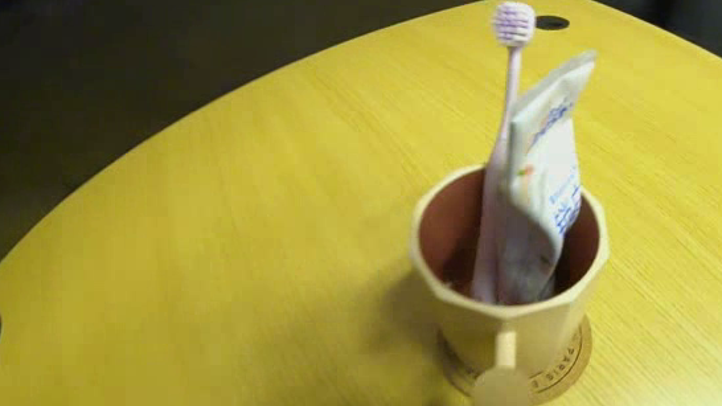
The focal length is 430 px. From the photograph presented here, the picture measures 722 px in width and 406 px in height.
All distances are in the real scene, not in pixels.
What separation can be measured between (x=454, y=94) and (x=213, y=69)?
28.0cm

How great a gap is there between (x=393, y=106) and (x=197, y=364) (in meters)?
0.31

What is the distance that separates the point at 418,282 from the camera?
0.26m

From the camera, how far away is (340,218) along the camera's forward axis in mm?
320

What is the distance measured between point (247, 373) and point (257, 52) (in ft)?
1.28

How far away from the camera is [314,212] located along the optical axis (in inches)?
13.12

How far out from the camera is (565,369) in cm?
19.5

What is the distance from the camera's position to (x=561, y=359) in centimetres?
20.1

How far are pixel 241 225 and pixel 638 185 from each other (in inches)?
12.47

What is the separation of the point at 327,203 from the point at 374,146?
0.07 m

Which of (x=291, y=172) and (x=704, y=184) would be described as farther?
(x=291, y=172)

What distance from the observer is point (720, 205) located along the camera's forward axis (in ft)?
0.76

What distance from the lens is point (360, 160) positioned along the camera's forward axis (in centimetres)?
36.1

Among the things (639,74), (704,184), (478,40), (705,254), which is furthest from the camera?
(478,40)

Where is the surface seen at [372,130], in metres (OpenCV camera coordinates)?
(0.008, -0.076, 0.388)

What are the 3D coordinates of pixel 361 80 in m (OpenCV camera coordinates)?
(-0.007, -0.154, 0.457)

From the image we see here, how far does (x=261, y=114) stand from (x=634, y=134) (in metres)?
0.38

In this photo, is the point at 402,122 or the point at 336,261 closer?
the point at 336,261

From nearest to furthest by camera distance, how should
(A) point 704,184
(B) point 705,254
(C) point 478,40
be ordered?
(B) point 705,254 → (A) point 704,184 → (C) point 478,40

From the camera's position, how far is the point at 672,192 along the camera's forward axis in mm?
254

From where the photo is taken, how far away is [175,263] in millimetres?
341

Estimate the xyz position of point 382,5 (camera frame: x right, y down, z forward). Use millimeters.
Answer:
(6, -287, 497)
